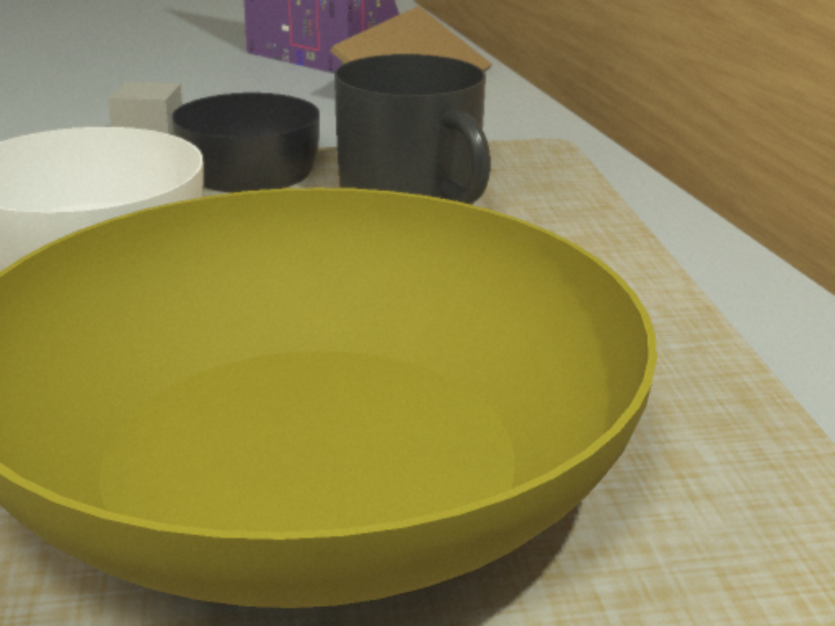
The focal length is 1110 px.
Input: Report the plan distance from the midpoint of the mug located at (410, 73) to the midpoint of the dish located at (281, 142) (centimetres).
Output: 10.3
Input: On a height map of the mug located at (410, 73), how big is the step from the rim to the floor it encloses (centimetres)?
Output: 6.8
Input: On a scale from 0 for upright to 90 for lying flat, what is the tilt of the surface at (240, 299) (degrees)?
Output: 45
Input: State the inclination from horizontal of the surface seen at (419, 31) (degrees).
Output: 31
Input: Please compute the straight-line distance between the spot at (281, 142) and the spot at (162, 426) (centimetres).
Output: 25.4
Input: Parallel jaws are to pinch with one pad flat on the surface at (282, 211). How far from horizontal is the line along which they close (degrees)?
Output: 11
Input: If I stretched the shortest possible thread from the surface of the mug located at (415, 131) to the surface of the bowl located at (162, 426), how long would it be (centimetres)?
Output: 9.6
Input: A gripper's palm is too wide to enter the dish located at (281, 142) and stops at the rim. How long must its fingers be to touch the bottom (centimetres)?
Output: 3.0
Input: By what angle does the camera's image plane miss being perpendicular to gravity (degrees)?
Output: 62
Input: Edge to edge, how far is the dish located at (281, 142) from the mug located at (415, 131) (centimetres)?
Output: 1.8
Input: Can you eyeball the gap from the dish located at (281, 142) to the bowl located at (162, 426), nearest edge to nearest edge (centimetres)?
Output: 14.9
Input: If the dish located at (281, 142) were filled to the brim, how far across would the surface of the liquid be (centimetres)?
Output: 8.5
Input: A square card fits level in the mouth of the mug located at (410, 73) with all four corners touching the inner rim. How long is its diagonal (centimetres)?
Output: 8.2
